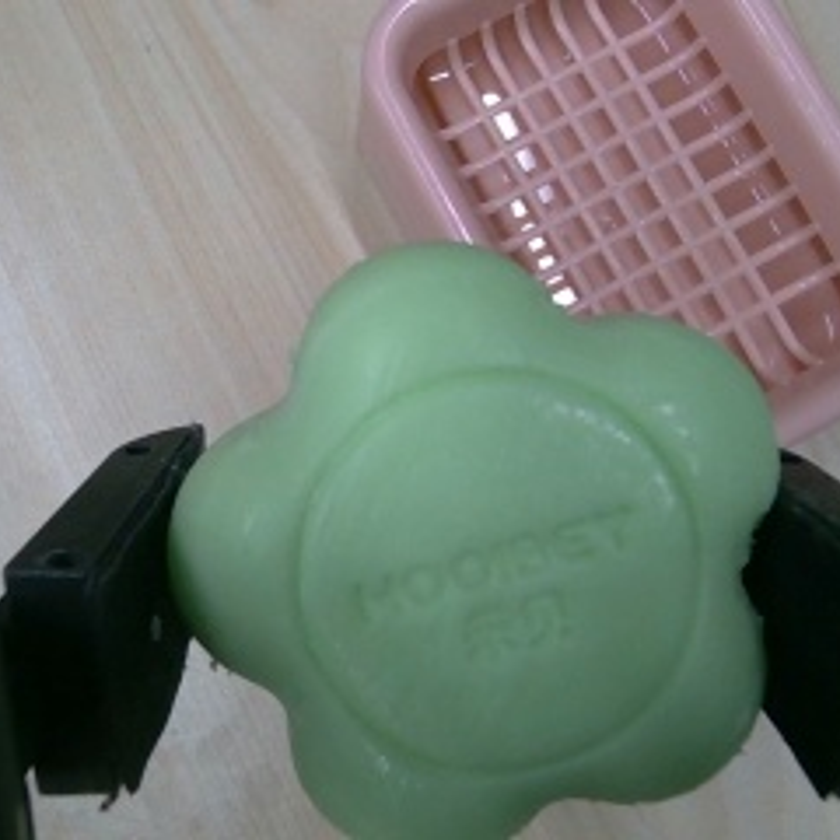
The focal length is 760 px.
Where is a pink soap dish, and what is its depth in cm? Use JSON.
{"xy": [607, 138], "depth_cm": 17.3}
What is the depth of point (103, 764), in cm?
6.8
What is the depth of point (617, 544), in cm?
6.2
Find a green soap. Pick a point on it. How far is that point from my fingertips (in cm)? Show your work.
Where the fingertips would meet: pixel (433, 463), depth ≈ 11.2 cm
Green soap: pixel (460, 537), depth ≈ 6.2 cm
Ahead = object depth - fingertip depth = 6.2 - 11.2 = -5.0 cm
Right of the fingertips ≈ -0.2 cm
Down from the fingertips ≈ 0.3 cm
Distance = √(ahead² + right² + down²) = √((-5.0)² + (-0.2)² + 0.3²) = 5.0 cm
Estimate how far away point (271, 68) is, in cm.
19.3
